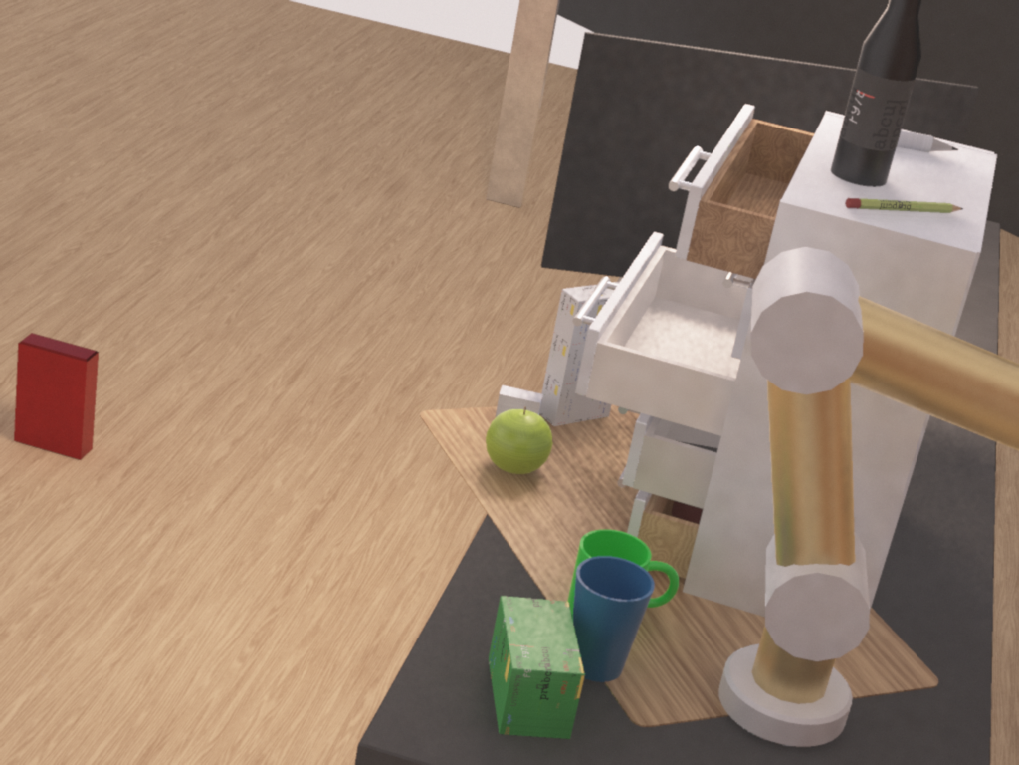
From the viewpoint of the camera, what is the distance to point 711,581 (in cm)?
193.5

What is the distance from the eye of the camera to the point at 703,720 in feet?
5.75

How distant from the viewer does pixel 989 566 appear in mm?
2116

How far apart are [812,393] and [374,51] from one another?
191.72 inches

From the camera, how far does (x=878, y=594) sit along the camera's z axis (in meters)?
2.02

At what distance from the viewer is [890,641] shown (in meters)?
1.93

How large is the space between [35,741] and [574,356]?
45.59 inches

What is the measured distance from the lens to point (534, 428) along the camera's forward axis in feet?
6.84

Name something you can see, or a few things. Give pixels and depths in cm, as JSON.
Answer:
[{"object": "cup", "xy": [608, 613], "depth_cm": 172.7}, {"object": "box", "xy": [535, 667], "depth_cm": 165.1}]

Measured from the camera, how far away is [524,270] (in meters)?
4.73

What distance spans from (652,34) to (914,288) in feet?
16.81

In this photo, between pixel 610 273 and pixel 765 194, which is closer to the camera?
pixel 765 194

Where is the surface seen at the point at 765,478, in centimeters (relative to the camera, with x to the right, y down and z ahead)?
(27.1, 10.2, 186.6)

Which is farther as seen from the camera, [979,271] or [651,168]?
[979,271]

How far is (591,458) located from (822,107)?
54.8 cm

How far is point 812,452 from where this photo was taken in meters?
1.62

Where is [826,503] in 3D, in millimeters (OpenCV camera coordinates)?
(295, 112, 1641)

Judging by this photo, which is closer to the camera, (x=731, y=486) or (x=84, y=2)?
(x=731, y=486)
